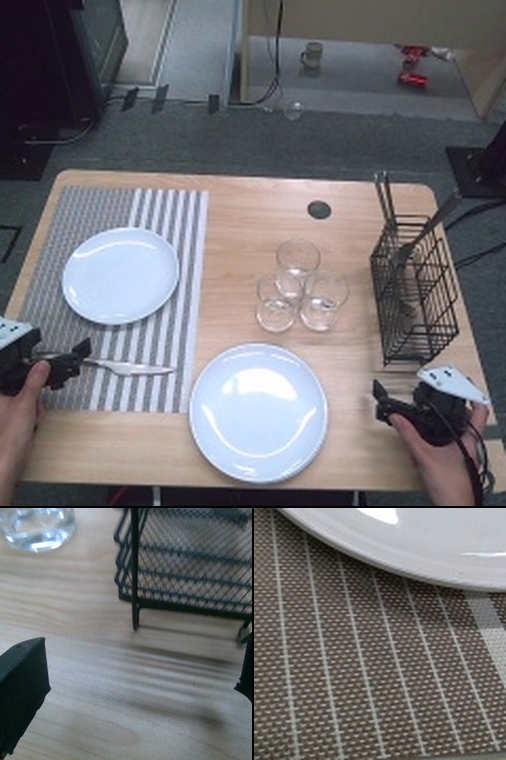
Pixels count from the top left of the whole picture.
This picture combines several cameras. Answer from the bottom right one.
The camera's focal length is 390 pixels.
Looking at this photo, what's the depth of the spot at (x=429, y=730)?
The spot at (x=429, y=730) sits about 128 mm away.
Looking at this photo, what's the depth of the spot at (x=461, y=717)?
The spot at (x=461, y=717) sits about 133 mm away.
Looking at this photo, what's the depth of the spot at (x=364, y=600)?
The spot at (x=364, y=600) sits about 153 mm away.
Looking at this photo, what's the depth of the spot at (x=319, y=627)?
The spot at (x=319, y=627) sits about 142 mm away.
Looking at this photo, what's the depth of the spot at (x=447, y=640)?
The spot at (x=447, y=640) sits about 150 mm away.
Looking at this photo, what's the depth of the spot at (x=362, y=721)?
The spot at (x=362, y=721) sits about 126 mm away.
